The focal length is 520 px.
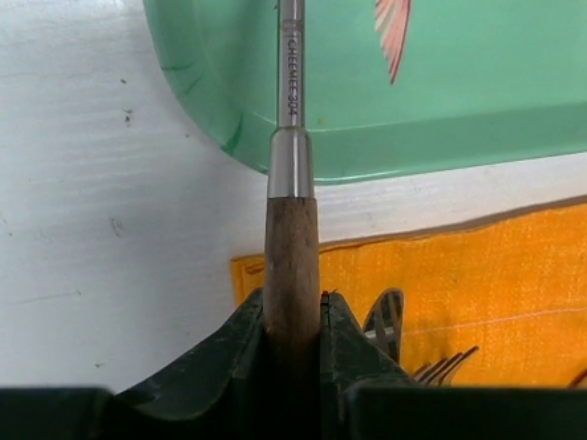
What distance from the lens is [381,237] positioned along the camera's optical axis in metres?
0.18

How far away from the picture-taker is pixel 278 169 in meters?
0.11

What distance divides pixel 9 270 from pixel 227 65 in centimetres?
9.0

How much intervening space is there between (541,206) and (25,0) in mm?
170

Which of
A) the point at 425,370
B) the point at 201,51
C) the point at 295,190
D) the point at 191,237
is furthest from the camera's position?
the point at 425,370

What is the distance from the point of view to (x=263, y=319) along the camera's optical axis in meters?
0.11

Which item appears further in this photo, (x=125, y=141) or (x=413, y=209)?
(x=413, y=209)

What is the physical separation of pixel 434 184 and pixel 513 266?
0.147ft

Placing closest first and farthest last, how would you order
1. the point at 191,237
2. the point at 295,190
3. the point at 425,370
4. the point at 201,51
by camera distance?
the point at 295,190 → the point at 201,51 → the point at 191,237 → the point at 425,370

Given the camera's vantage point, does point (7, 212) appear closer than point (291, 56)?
No

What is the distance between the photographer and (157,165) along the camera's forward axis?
15.5cm

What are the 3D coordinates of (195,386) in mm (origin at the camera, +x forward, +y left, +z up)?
(81, 15, -26)

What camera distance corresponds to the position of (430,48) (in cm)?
15.2

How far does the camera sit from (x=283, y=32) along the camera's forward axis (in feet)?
0.39

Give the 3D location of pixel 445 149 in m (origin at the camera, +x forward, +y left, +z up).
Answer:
(0.157, -0.046, 0.021)

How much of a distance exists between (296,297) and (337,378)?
0.085ft

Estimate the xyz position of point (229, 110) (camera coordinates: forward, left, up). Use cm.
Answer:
(14.9, 1.8, 3.0)

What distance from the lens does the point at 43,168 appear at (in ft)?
0.49

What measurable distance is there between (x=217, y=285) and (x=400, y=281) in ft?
0.21

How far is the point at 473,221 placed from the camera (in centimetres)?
18.1

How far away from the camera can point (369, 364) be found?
90 mm
